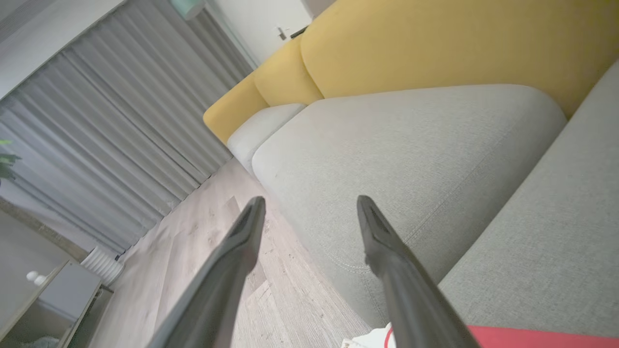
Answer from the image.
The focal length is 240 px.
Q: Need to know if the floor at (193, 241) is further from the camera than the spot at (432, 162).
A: Yes
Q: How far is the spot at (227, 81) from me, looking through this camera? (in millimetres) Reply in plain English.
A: From the lens, the spot at (227, 81) is about 3040 mm away.
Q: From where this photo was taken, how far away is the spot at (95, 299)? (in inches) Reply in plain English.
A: The depth of the spot at (95, 299) is 87.9 in.
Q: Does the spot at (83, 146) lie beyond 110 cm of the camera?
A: Yes
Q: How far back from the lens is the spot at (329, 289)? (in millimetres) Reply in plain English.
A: The spot at (329, 289) sits 810 mm from the camera.
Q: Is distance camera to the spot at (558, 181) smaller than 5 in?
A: No
